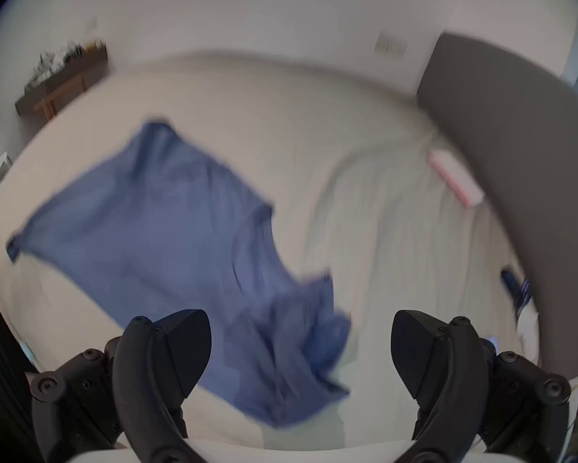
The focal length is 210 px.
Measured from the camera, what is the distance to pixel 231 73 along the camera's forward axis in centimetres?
68.1

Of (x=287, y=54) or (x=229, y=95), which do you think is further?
(x=287, y=54)

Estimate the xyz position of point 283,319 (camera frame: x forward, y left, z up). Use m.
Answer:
(0.243, 0.007, -0.109)

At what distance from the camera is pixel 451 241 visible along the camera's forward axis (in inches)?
13.97

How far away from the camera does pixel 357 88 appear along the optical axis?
30.55 inches

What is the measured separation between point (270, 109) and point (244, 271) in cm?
46.9

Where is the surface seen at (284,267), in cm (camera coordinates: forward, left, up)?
(28.7, 0.6, -5.0)

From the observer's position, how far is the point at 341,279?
0.288 meters

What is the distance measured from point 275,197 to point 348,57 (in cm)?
110.8

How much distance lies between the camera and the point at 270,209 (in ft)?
1.094

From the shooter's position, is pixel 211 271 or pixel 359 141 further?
pixel 359 141

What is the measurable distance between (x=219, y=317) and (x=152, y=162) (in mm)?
327

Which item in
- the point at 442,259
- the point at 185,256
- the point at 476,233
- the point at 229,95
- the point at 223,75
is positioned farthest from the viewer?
the point at 223,75

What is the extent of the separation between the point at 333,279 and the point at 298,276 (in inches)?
2.02

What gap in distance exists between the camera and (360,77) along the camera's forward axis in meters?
0.930

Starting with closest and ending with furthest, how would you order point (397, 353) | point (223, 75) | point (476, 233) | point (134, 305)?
point (397, 353) < point (134, 305) < point (476, 233) < point (223, 75)

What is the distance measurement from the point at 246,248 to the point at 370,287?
0.190 meters

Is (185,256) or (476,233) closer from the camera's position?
(185,256)

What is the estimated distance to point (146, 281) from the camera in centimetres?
23.8

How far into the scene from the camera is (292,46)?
0.845 metres

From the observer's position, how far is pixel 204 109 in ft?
1.606

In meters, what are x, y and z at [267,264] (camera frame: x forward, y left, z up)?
(0.285, 0.030, -0.046)

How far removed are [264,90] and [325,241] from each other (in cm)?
59.0
